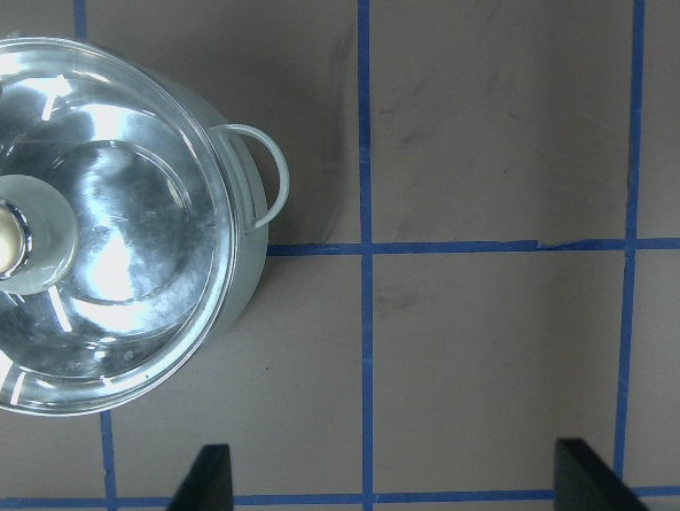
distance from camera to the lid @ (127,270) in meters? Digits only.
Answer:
0.395
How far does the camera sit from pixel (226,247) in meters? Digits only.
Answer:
0.354
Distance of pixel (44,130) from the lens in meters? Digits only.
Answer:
0.383
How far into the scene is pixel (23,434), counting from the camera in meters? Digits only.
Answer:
0.503
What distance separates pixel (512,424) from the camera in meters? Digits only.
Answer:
0.493
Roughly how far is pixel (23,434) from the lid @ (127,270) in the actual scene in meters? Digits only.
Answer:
0.237
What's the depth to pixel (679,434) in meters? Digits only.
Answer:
0.492
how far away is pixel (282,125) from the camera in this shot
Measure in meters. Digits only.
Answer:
0.465
